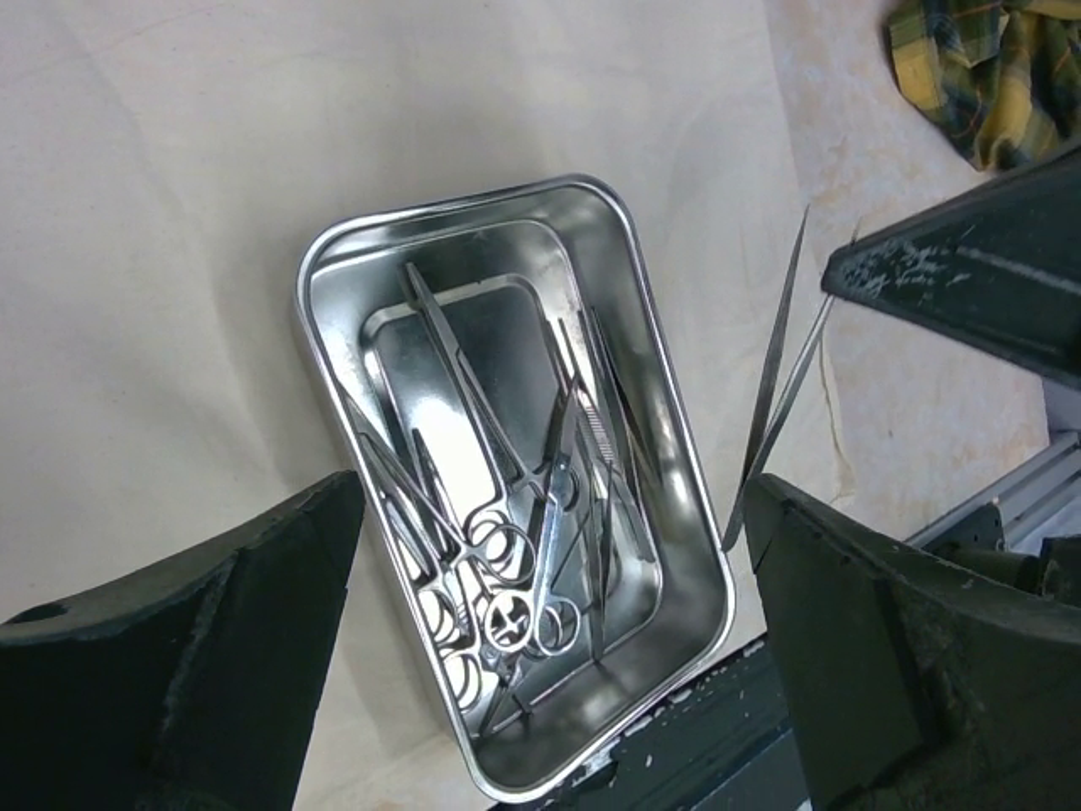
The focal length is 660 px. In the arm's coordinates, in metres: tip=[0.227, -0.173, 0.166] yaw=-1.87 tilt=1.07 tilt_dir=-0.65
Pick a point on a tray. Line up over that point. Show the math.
Tray: pixel (531, 269)
Going straight down, the gripper lands at: (365, 483)
Error right in the picture ≈ 0.079 m
Error up in the picture ≈ 0.104 m
Picture right, in the arm's axes = (cos(yaw), sin(yaw)) = (cos(-1.87), sin(-1.87)) = (-0.295, -0.956)
Picture up, in the arm's axes = (-sin(yaw), cos(yaw)) = (0.956, -0.295)
Move = error right × picture right + error up × picture up = 0.079 × (-0.295, -0.956) + 0.104 × (0.956, -0.295) = (0.076, -0.106) m
Target = tip + move = (0.227, -0.173) + (0.076, -0.106) = (0.303, -0.279) m
Length of the move = √(0.076² + (-0.106)²) = 0.130 m
Already lined up (within 0.02 m)? 0.130 ≥ 0.02, so no
